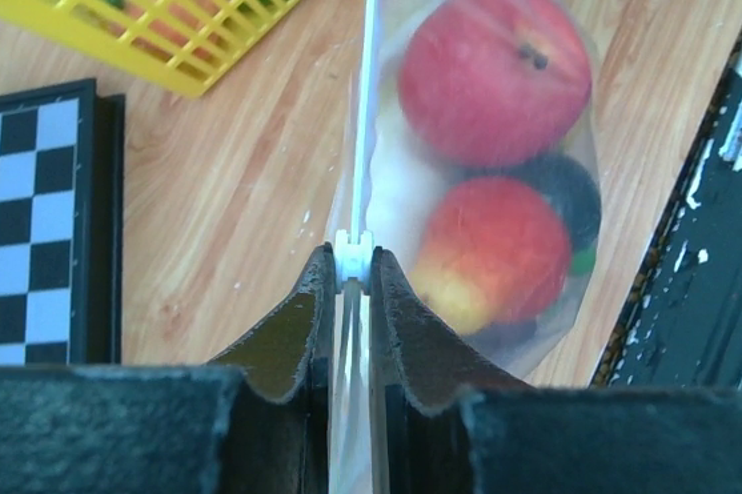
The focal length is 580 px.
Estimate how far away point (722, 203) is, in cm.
34.7
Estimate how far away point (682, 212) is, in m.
0.35
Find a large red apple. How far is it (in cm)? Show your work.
Location: (493, 79)
Endpoints: (432, 13), (558, 139)
Size in the image = sqrt((558 - 432)^2 + (139 - 13)^2) = 178 px
Actual size: about 7.0 cm
Distance from the camera = focal length * actual size / size in the image = 580 * 7.0 / 178 = 22.8 cm
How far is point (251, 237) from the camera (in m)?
0.42
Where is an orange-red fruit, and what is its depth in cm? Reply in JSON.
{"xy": [493, 258], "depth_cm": 20.4}
